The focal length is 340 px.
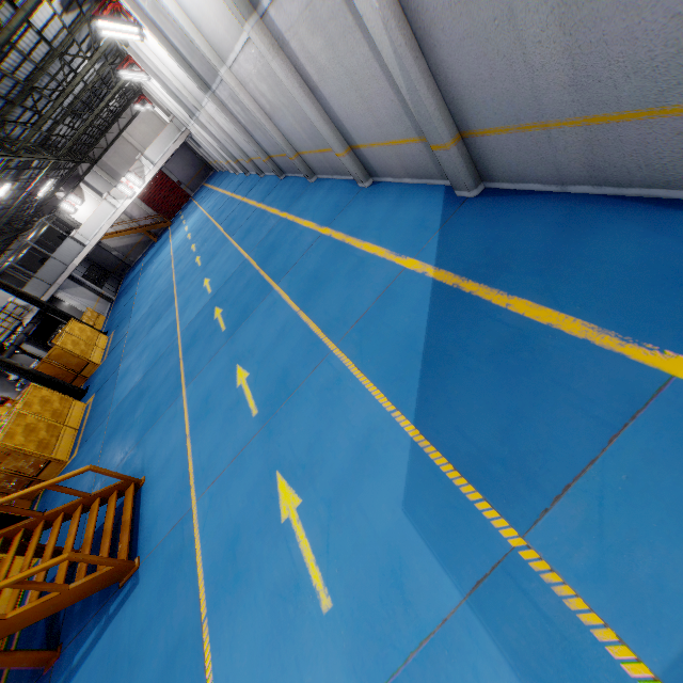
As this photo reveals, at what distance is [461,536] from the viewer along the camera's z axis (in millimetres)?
3287

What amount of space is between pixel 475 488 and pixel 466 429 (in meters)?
0.63

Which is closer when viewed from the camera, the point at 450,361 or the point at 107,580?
the point at 450,361

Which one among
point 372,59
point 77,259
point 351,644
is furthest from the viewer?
point 77,259

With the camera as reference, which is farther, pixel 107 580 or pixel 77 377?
pixel 77 377

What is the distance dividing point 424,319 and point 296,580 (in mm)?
3835

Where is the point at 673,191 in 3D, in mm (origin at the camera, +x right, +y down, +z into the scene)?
(3590, -1619, 3688)

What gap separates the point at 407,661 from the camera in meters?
3.03

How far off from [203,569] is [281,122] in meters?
11.6

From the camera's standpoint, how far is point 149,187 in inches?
1442

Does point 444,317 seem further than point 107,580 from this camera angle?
No

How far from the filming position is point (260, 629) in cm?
410

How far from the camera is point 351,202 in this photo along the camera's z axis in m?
9.28

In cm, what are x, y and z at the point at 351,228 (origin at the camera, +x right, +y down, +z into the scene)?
(25, -277, 840)

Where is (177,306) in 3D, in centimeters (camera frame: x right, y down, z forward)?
(-732, -155, 1526)

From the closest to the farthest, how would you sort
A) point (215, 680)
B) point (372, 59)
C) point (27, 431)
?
point (215, 680) → point (372, 59) → point (27, 431)

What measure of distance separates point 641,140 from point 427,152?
351cm

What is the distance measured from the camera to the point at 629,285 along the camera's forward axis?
356cm

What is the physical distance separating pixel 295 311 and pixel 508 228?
468cm

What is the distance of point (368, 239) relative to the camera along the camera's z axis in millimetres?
7570

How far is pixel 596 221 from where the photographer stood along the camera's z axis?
4207 millimetres

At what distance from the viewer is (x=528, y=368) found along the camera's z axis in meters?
3.75

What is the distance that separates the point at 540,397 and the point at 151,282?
2596 centimetres
